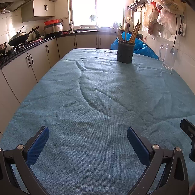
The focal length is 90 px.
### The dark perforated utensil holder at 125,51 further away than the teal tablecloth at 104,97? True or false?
true

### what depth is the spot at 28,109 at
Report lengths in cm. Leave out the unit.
17.5

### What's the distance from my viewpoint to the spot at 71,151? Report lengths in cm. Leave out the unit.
12.4

